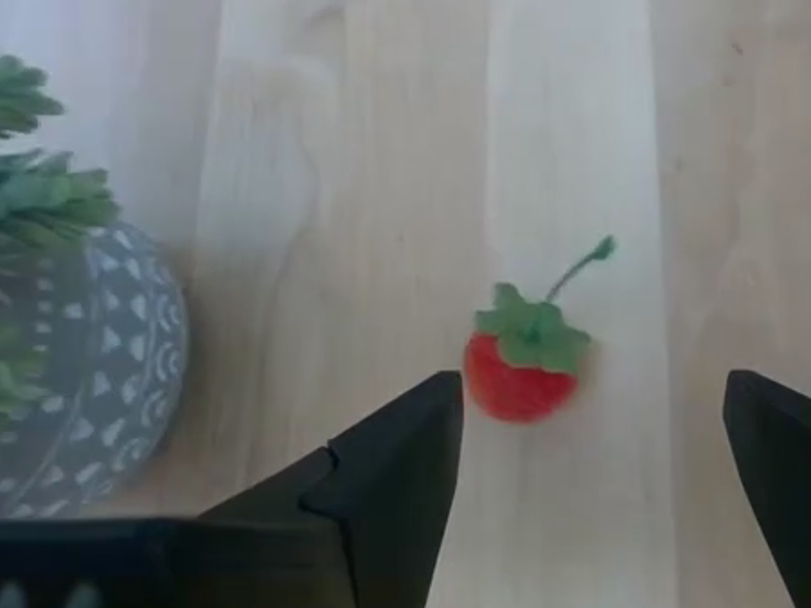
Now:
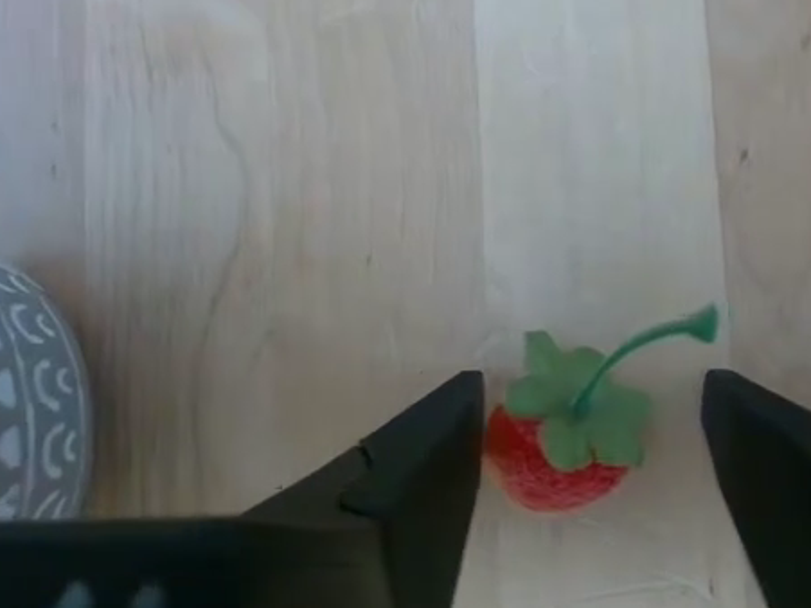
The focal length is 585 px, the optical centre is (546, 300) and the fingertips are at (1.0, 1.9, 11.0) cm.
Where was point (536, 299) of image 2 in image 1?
[520, 266]
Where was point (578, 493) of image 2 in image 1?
[533, 402]
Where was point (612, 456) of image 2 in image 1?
[554, 364]
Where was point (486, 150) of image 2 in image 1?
[488, 160]
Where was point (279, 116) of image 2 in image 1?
[343, 138]
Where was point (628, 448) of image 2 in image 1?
[567, 361]
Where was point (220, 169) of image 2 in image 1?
[297, 176]
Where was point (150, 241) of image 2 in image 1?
[242, 226]
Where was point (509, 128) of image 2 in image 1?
[505, 145]
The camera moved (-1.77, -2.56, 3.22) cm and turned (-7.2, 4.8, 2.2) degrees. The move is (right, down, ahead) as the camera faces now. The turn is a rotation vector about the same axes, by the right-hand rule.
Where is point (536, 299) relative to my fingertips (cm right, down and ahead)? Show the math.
In image 1: (520, 266)
Lens distortion: small
Without the rotation = (520, 266) rotated by (7.2, -4.8, -2.2) degrees = (467, 193)
Disparity in y = 193 - 299 = -106 px
Pixels from centre = 193 - 300 = -107 px
Depth = (focal length * move down - pixels from centre * move ahead) / disparity = (585 * (-2.56) - (-107) * 3.22) / (-106) = (-1497.6 - (-344.54)) / (-106) = -1153.06 / (-106) = 10.9 cm
Right of the camera = (x - centre x) * depth / focal length = (536 - 546) * 10.9 / 585 = -0.2 cm
Down from the camera = (y - centre y) * depth / focal length = (299 - 300) * 10.9 / 585 = 0.0 cm
From the fingertips = (right, down, depth) - fingertips = (-0.2, 0.0, 10.9) - (1.0, 1.9, 11.0) = (-1.2, -1.9, -0.1) cm
Between the fingers? no
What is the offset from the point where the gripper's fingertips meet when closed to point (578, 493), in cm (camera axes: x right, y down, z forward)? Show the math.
In image 1: (533, 402)
Lens distortion: small
Without the rotation = (533, 402) rotated by (7.2, -4.8, -2.2) degrees = (487, 329)
Disparity in y = 329 - 493 = -164 px
Pixels from centre = 329 - 300 = 29 px
Depth = (focal length * move down - pixels from centre * move ahead) / disparity = (585 * (-2.56) - 29 * 3.22) / (-164) = (-1497.6 - 93.38) / (-164) = -1590.98 / (-164) = 9.7 cm
Right of the camera = (x - centre x) * depth / focal length = (578 - 546) * 9.7 / 585 = 0.5 cm
Down from the camera = (y - centre y) * depth / focal length = (493 - 300) * 9.7 / 585 = 3.2 cm
From the fingertips = (right, down, depth) - fingertips = (0.5, 3.2, 9.7) - (1.0, 1.9, 11.0) = (-0.5, 1.3, -1.3) cm
Between the fingers? yes
